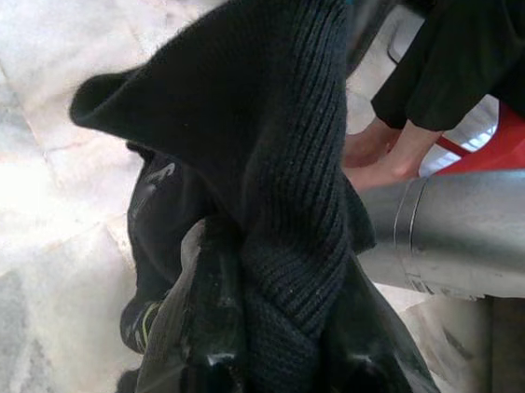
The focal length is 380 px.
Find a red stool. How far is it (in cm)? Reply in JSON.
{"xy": [503, 154], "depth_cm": 66.2}
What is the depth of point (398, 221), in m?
0.302
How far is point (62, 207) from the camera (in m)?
0.759
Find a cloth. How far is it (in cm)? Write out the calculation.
Pixel: (465, 54)
Opposite edges: (448, 4), (448, 129)
Span in the image = 129 - 4 = 125 px
True span: about 21.5 cm
Distance = focal length * true span / span in the image = 380 * 21.5 / 125 = 65.4 cm
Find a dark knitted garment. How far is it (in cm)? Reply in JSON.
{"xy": [281, 70], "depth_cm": 6.2}
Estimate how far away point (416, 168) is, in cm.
81.5
